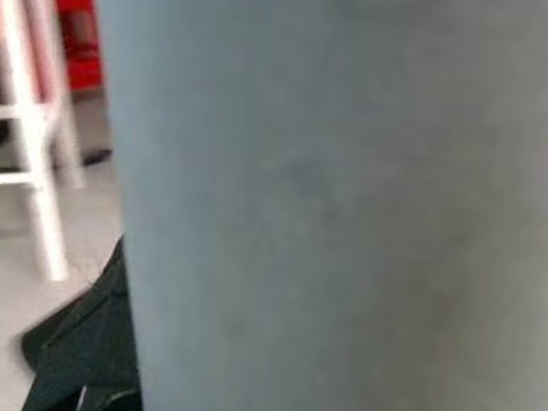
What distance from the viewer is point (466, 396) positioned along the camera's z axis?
0.061 metres

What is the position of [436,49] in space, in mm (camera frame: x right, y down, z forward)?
(12, -12, 46)

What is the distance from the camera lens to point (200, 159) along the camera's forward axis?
0.054 metres

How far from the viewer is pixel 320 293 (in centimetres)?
5.6

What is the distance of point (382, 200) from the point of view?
51 millimetres

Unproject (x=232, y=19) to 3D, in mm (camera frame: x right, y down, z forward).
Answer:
(-3, -15, 48)

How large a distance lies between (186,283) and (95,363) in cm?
1.6

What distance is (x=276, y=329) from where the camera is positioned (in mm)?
59

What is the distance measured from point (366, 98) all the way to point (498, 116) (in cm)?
1.0

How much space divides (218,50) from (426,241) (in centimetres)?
2.4

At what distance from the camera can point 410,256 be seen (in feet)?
0.175

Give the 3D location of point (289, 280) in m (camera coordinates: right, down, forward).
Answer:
(0.001, 0.007, 0.056)

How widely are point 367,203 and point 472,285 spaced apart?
0.48 inches

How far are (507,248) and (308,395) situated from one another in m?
0.024

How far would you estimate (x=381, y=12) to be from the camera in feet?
0.148

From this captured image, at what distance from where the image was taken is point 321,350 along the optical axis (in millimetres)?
59

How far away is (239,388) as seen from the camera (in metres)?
0.063
